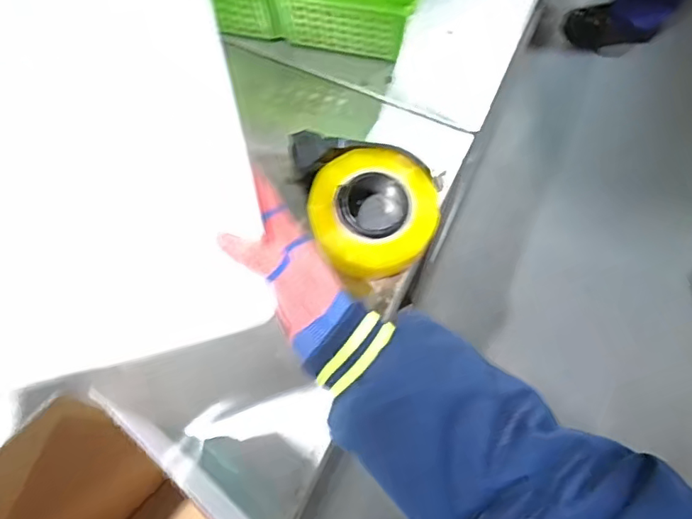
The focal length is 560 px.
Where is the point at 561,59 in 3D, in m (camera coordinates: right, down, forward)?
(0.603, -0.559, 1.582)

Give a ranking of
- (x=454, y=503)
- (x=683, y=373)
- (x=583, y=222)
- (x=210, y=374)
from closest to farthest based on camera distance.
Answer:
1. (x=454, y=503)
2. (x=210, y=374)
3. (x=683, y=373)
4. (x=583, y=222)

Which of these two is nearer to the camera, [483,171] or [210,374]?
[210,374]

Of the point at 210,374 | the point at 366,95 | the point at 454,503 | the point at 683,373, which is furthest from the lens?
the point at 683,373

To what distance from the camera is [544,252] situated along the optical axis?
144.0 centimetres

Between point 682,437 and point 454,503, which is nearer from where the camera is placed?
point 454,503

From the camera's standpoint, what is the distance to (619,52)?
1.517m

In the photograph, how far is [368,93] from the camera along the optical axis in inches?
27.06

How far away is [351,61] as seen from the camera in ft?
2.328

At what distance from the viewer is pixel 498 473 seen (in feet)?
1.040

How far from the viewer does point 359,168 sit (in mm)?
596

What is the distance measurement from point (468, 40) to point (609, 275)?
870 millimetres

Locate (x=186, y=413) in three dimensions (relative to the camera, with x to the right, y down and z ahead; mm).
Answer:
(-162, 157, 576)

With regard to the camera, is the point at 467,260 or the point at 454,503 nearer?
the point at 454,503

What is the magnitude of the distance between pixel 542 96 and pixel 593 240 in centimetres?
42.0

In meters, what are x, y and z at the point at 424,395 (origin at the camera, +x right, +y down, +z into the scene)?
(0.047, 0.082, 0.341)

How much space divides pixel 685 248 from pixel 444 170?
0.920m

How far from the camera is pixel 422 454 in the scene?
13.16 inches

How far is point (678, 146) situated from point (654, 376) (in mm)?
556

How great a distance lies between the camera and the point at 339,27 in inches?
25.91

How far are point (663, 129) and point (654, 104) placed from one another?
7.2 centimetres

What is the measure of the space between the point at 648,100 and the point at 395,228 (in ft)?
3.858

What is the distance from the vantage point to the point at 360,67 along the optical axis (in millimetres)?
708
